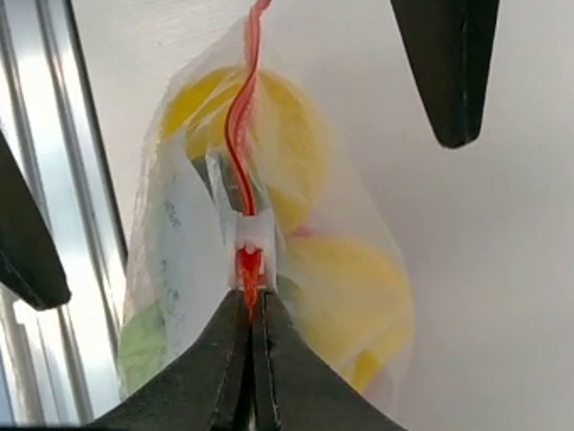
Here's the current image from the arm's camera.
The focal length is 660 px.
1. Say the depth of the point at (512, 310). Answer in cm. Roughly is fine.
~41cm
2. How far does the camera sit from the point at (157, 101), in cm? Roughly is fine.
~44cm
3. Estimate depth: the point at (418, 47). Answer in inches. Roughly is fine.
~5in
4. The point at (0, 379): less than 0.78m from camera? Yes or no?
yes
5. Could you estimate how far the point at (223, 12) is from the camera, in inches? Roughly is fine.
~18in
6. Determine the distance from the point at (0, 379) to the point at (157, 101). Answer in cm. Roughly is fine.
~21cm
